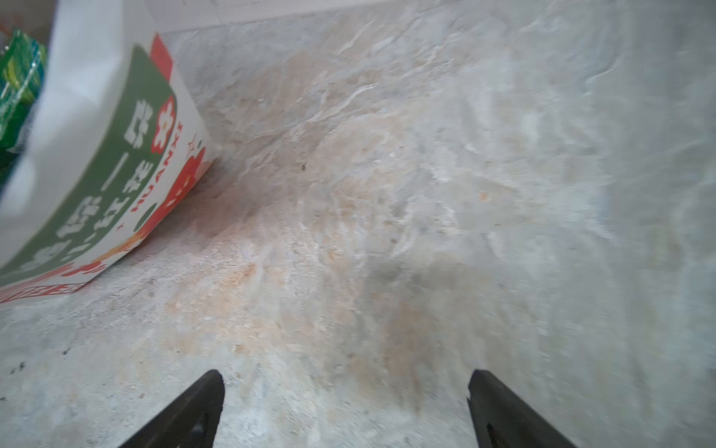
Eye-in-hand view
> If I'm looking through this camera, how far away is point (642, 68)?
A: 51 centimetres B: 24 centimetres
B
> How far is point (556, 329) from where the picture was taken?
A: 36 centimetres B: 8 centimetres C: 17 centimetres
C
> Is it more than 20 centimetres from the camera to point (218, 144)?
A: No B: Yes
B
> Judging by depth only, is point (294, 293) nearer to the viewer than point (173, 244)?
A: Yes B: No
A
> Point (580, 288) or point (159, 274), farther from camera?
A: point (580, 288) B: point (159, 274)
B
